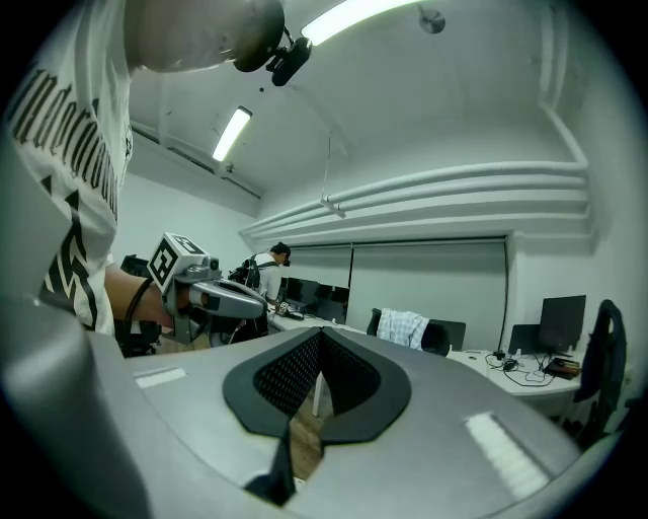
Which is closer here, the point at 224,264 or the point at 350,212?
the point at 350,212

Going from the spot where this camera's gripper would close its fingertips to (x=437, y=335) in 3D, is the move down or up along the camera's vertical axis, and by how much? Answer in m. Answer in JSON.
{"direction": "down", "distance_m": 0.215}

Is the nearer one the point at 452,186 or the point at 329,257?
the point at 452,186

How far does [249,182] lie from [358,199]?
2847 millimetres

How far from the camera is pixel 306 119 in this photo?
1.557m

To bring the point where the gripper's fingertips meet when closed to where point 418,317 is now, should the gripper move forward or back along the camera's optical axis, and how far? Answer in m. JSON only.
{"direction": "forward", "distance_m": 0.319}

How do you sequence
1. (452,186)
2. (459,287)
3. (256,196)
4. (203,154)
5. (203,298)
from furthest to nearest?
(256,196) > (203,154) > (459,287) > (452,186) > (203,298)

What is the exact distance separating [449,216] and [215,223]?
149.68 inches

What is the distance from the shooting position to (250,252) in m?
3.341

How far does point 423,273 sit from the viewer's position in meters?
1.394

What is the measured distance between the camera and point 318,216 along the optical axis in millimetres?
1786

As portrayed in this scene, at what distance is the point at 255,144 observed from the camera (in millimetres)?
1993

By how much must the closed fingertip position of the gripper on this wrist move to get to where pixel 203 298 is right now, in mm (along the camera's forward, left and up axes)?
(53, 148, 0)

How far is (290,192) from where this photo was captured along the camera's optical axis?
2702mm

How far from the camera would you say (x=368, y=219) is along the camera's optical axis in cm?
164.0

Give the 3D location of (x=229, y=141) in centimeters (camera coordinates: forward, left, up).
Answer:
(147.1, 121.5, 145.8)

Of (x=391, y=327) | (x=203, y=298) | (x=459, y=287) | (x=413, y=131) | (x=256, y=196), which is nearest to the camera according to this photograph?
(x=203, y=298)

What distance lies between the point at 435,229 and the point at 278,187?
9.804 ft

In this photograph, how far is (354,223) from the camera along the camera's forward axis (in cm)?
177.5

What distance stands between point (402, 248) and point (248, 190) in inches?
137.59

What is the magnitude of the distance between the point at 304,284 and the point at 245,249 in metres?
2.113

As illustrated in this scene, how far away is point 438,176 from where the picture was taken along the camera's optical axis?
0.821 metres

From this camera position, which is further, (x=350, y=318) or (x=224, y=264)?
(x=224, y=264)

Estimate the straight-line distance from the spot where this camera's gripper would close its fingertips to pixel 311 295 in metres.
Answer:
1.769

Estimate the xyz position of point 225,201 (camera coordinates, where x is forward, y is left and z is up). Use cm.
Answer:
(291.8, 221.1, 122.6)

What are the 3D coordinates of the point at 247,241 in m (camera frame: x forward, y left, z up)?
(3.302, 1.800, 0.346)

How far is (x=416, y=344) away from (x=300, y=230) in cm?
220.7
